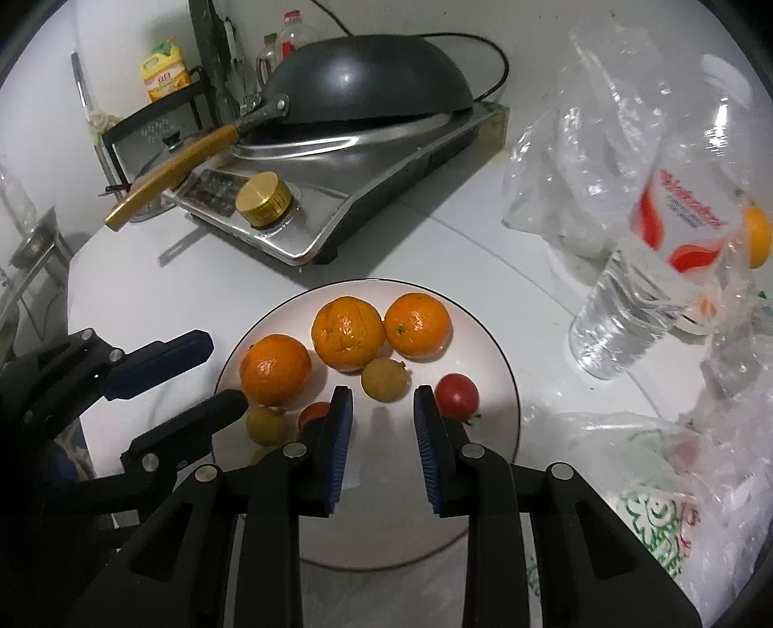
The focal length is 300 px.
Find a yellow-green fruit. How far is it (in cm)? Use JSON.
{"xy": [385, 378], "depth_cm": 16.2}
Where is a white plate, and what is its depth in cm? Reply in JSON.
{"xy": [382, 524], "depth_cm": 12.9}
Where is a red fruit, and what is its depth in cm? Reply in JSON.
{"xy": [457, 397], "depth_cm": 15.0}
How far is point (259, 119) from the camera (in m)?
0.260
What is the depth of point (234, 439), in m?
0.149
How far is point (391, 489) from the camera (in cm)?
14.4
